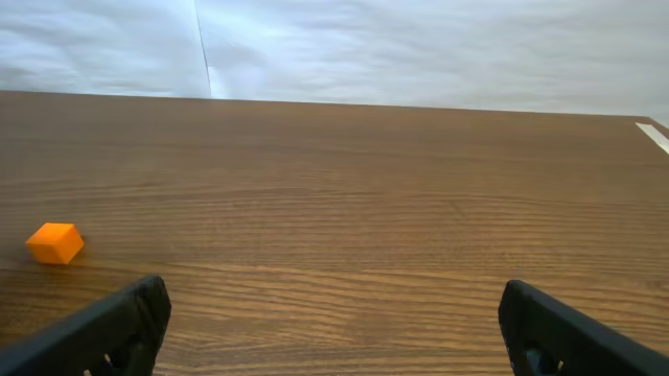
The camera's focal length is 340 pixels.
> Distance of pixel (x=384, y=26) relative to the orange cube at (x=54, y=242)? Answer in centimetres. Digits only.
51.5
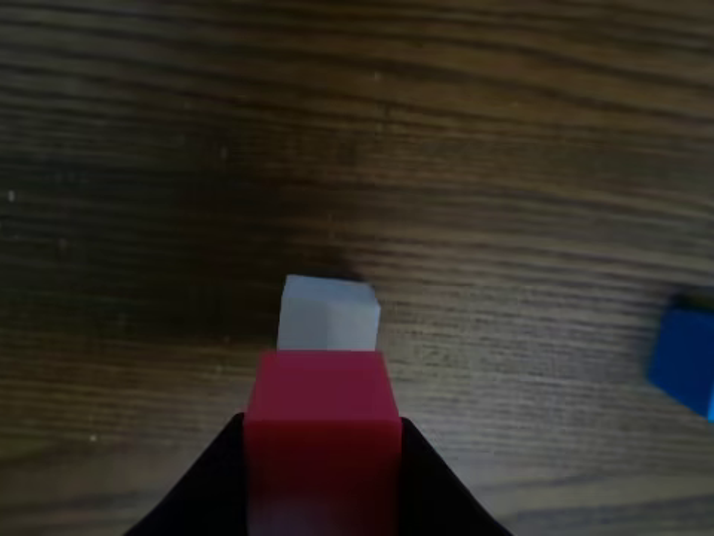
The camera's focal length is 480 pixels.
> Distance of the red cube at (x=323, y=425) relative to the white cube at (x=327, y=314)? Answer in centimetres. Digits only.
5.2
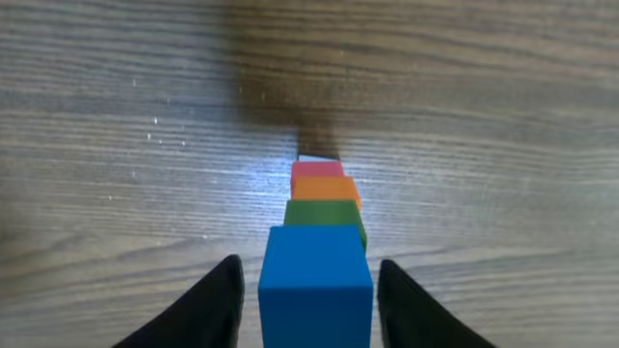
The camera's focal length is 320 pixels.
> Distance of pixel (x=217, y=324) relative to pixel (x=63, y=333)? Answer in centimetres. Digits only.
24.9
